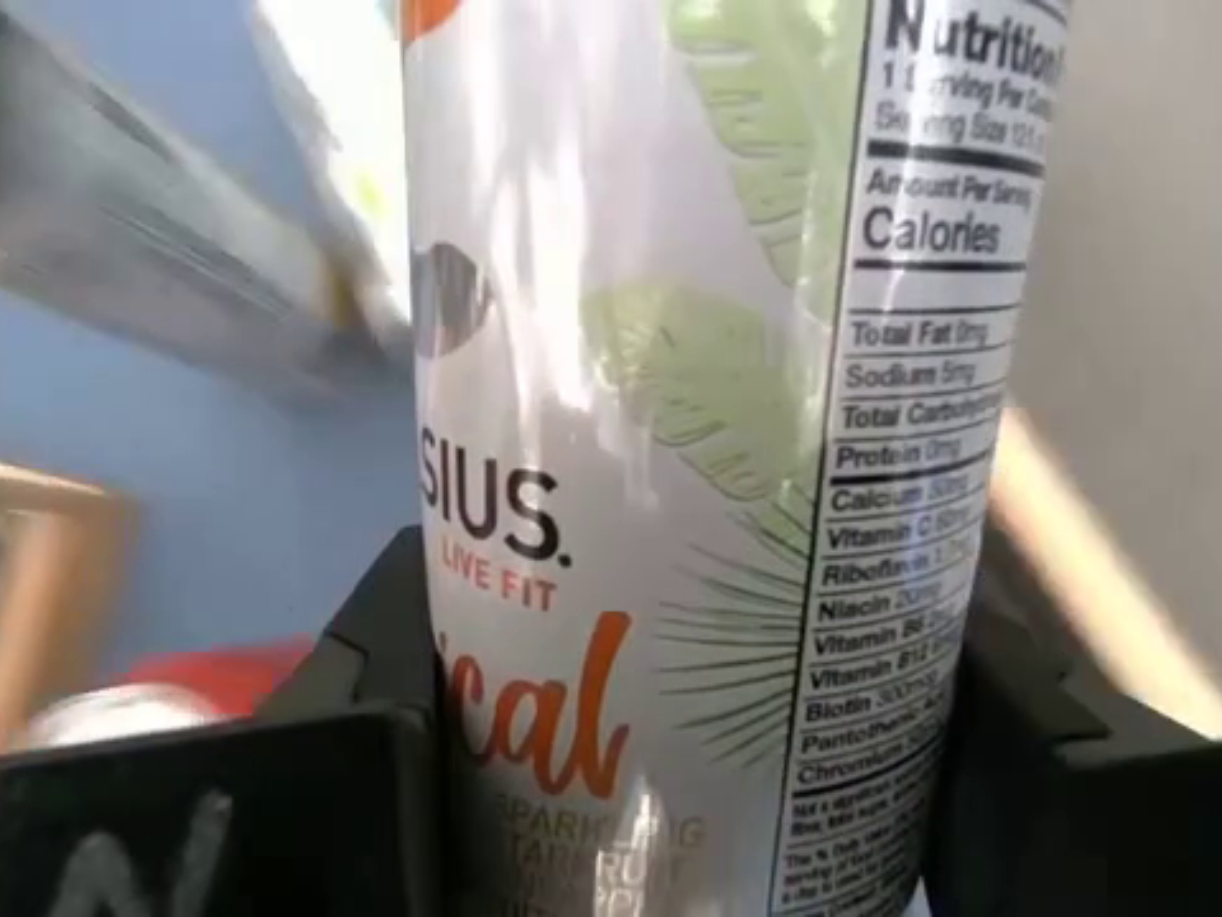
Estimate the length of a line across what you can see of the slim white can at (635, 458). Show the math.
Actual size ≈ 4.9 cm
Endpoints: (421, 458), (994, 458)
Apparent size = 994 - 421 = 573 px
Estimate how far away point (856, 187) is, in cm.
5.7
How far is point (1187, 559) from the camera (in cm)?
24.6
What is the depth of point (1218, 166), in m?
0.266
